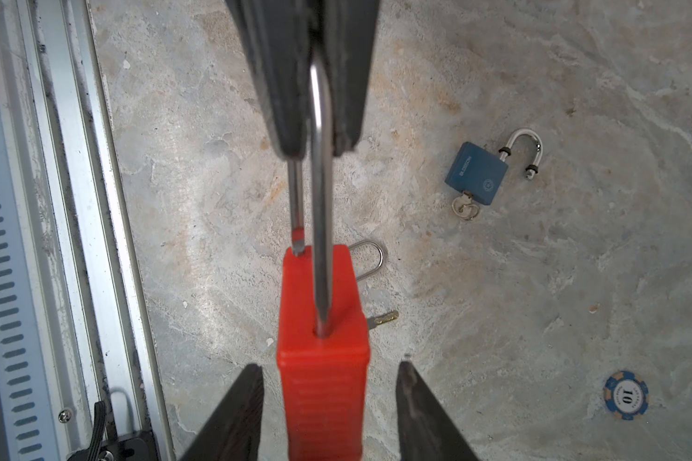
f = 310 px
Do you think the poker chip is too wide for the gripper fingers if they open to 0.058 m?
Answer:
nope
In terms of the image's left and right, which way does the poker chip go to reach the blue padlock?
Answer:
left
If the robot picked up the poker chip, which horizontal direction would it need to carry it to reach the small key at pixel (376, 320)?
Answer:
left
